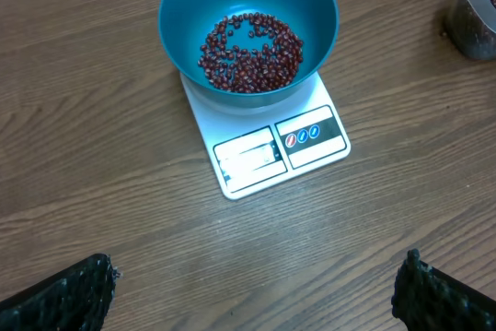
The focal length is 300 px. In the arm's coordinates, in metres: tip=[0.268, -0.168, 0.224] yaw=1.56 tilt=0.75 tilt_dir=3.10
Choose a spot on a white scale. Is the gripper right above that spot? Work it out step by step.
White scale: pixel (271, 142)
Where the gripper would land: (251, 260)
Offset right in the picture ≈ 0.021 m
Offset up in the picture ≈ 0.125 m
Picture right, in the arm's axes = (cos(yaw), sin(yaw)) = (cos(1.56), sin(1.56)) = (0.011, 1.000)
Picture up, in the arm's axes = (-sin(yaw), cos(yaw)) = (-1.000, 0.011)
Move = offset right * picture right + offset up * picture up = 0.021 * (0.011, 1.000) + 0.125 * (-1.000, 0.011) = (-0.125, 0.022) m
New position = tip + move = (0.268, -0.168) + (-0.125, 0.022) = (0.143, -0.146) m
Length of the move = sqrt((-0.125)^2 + 0.022^2) = 0.127 m
Lined up (within 0.02 m)? 0.127 >= 0.02, so no
